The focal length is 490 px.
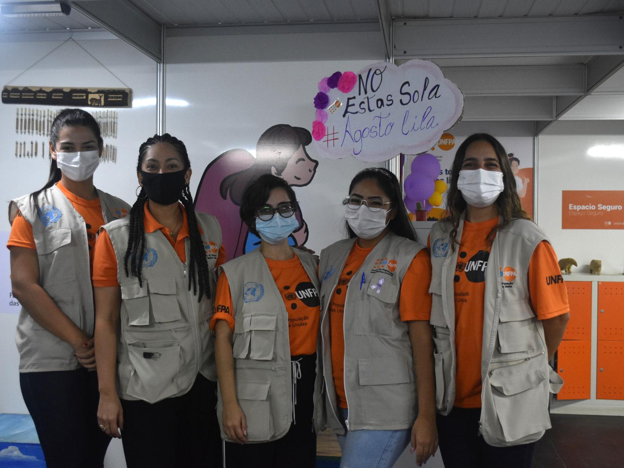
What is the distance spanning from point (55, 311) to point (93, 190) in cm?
57

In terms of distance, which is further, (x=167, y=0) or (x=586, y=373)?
(x=586, y=373)

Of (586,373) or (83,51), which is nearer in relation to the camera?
(83,51)

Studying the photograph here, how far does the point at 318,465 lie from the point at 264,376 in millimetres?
1179

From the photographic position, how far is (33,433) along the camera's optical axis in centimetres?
305

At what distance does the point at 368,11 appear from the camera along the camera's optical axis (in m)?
2.80

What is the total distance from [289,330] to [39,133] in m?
2.55

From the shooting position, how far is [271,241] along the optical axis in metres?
1.94

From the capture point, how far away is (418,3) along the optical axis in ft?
9.04

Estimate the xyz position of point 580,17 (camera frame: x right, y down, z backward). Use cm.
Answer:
(154, -124, -284)

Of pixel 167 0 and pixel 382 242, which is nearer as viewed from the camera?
pixel 382 242

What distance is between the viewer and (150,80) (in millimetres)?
3157

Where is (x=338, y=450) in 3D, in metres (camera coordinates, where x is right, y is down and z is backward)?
(0.15, 1.20, -2.74)

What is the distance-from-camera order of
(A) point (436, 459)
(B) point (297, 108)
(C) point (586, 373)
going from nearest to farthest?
(A) point (436, 459)
(B) point (297, 108)
(C) point (586, 373)

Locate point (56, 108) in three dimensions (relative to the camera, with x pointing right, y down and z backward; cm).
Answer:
(-172, -84, -333)

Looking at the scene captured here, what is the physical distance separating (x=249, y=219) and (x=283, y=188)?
185mm

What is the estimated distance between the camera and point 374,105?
243 centimetres

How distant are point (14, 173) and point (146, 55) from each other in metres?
1.22

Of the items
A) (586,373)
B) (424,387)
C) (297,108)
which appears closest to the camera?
(424,387)

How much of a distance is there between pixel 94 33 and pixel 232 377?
8.36 feet

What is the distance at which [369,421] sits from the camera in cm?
176

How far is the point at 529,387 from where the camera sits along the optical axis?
1.67 metres

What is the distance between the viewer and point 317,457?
2.72 metres
